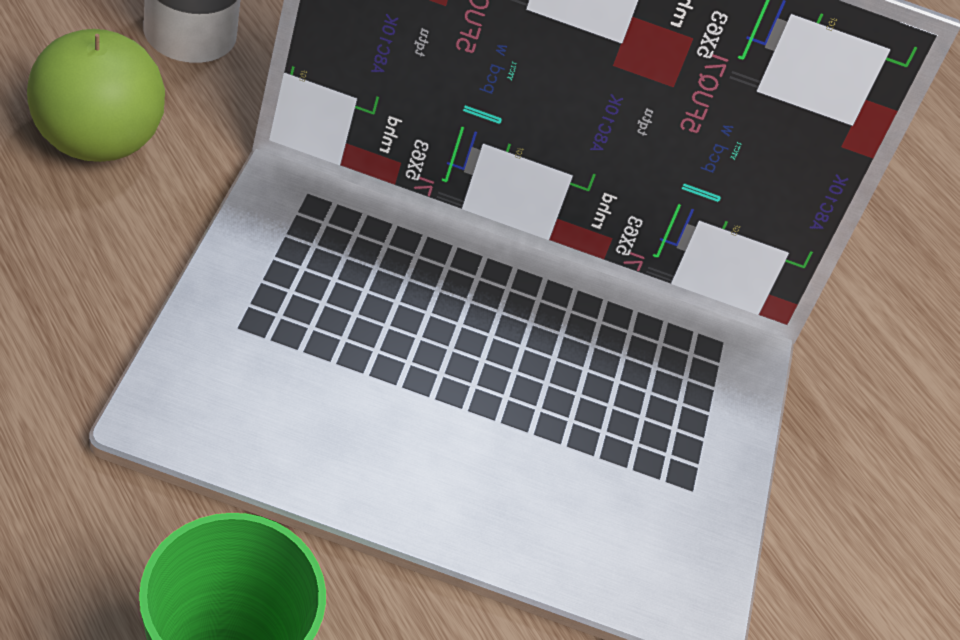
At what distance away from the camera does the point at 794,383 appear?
0.833m

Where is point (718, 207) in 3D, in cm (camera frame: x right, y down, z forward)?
(13.8, -6.5, 79.9)

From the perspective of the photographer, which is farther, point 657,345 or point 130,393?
point 657,345

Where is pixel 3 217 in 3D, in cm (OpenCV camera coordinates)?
(-26.9, -5.8, 78.2)

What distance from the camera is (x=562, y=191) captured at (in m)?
0.814

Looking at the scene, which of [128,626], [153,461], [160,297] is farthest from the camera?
[160,297]

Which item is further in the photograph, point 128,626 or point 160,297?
point 160,297

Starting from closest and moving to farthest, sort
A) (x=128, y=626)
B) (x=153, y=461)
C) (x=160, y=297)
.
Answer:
(x=128, y=626) → (x=153, y=461) → (x=160, y=297)

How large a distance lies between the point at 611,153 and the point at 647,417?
0.152 metres

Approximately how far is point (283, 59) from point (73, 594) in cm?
32.8

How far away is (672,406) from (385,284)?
17.8 centimetres

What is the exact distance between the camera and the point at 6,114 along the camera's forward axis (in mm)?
830

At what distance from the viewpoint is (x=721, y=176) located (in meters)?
0.788

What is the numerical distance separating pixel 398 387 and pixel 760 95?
254 mm

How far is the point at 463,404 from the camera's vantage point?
0.754 m

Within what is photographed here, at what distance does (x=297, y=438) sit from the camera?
719mm

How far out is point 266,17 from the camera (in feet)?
3.065

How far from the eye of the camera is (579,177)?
80.7cm

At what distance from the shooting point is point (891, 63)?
2.407ft

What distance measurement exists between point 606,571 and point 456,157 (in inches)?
10.25

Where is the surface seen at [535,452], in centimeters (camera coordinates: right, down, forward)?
(3.0, 7.1, 74.6)

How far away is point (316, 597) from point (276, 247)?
27.5cm

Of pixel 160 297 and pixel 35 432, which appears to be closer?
pixel 35 432
